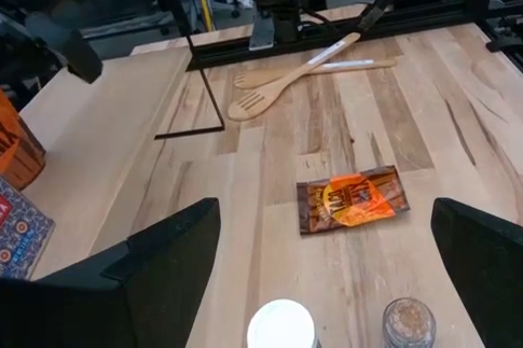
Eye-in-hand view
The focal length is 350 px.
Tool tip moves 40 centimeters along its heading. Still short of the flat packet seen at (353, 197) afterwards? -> Nope
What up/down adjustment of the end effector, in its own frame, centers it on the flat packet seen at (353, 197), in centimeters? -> The gripper should go 12.7 centimeters down.
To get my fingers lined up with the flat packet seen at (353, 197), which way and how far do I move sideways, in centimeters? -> I'd say 6.1 centimeters to the right.
